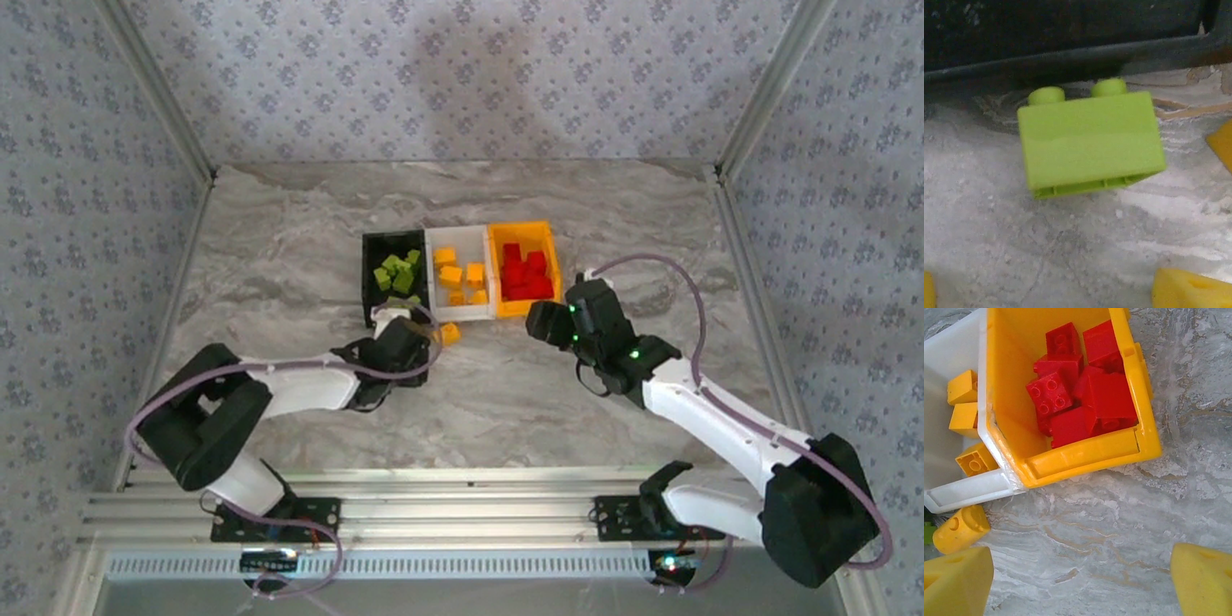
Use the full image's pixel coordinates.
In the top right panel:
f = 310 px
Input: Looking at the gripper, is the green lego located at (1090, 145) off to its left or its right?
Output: Right
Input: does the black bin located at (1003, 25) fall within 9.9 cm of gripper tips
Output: Yes
